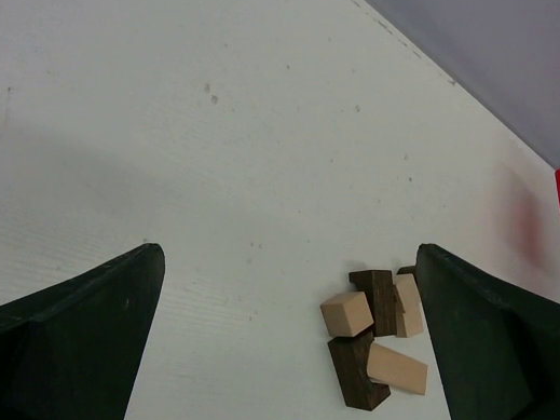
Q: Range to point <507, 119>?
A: Around 0.71 m.
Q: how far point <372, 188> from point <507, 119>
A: Around 0.41 m.
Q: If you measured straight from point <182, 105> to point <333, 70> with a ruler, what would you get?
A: Around 0.19 m.
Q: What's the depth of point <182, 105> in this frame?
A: Around 0.34 m.
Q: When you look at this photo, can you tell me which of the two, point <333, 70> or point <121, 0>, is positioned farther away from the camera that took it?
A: Point <333, 70>.
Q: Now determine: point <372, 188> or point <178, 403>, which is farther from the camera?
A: Point <372, 188>.
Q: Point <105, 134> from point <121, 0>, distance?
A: Around 0.11 m.
